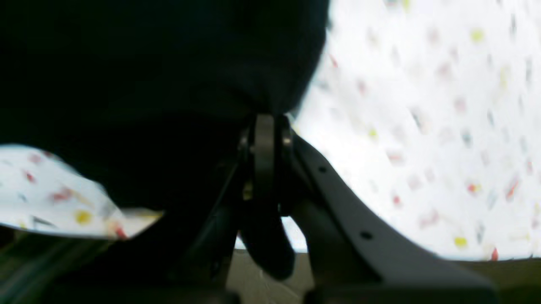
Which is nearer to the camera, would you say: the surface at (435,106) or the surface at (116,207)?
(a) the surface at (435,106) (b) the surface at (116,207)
a
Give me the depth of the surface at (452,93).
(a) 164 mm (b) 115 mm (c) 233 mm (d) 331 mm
a
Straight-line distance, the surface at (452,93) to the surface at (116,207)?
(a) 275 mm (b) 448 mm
a
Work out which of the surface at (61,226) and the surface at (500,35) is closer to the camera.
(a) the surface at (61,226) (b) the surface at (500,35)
b
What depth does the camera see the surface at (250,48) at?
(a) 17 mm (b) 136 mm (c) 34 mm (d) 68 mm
b
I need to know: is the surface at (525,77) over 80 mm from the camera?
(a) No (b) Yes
b
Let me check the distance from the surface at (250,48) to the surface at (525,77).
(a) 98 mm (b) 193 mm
b
